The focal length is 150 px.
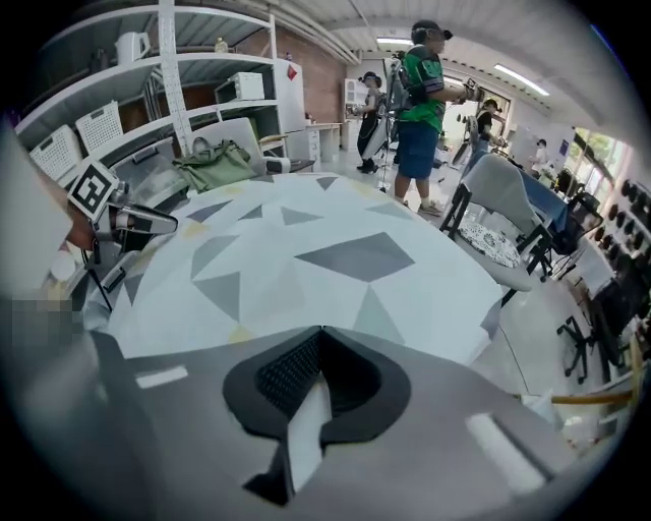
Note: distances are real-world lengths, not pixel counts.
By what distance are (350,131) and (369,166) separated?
75.86 inches

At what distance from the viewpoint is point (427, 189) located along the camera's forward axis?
1.263 meters

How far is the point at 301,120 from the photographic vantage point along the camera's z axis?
1.549 meters

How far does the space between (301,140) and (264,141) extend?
31.06 inches

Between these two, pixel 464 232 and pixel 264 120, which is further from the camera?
pixel 264 120

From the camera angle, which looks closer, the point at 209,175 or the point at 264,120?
the point at 209,175

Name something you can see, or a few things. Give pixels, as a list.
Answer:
- cloth (305,253)

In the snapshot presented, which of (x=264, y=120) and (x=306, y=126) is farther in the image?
(x=306, y=126)

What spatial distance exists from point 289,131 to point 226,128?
0.959 metres

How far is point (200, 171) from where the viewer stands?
67.9cm

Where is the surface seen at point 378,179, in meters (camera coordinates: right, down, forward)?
(0.805, -1.138, 2.085)

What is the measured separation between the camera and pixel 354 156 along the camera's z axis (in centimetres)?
311.4

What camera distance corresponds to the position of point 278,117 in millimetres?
1212

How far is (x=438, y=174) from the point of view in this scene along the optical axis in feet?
8.236

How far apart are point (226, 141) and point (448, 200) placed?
2455 mm

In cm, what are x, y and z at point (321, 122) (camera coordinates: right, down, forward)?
(-6.6, -308.6, 290.2)

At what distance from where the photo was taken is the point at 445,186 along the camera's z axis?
2044 millimetres

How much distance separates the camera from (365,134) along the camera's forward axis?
1822mm
